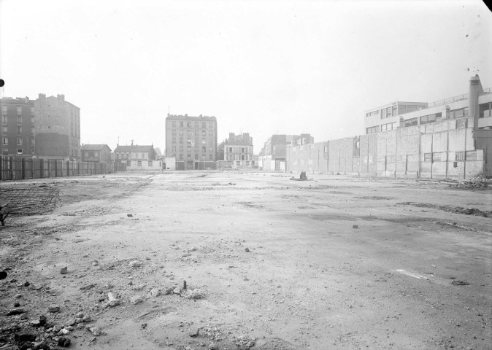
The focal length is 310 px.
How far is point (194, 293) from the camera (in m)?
3.934
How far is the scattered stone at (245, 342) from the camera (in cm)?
293.2
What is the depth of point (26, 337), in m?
2.967
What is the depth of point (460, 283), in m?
4.430
